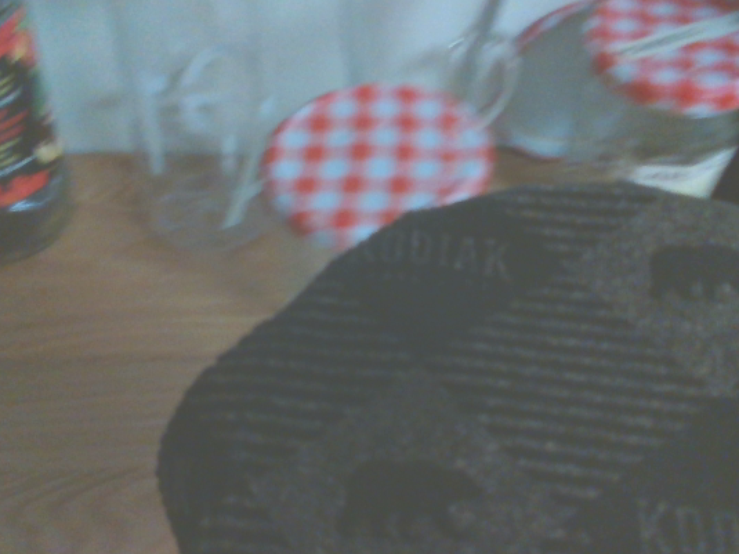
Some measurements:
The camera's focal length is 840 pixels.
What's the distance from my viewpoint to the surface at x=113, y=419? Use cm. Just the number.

31

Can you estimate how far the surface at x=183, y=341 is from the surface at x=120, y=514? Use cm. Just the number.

7

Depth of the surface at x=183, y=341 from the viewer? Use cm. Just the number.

33

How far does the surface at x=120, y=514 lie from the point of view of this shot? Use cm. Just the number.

28

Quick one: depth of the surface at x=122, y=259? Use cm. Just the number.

36

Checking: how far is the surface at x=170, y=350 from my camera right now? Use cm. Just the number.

33

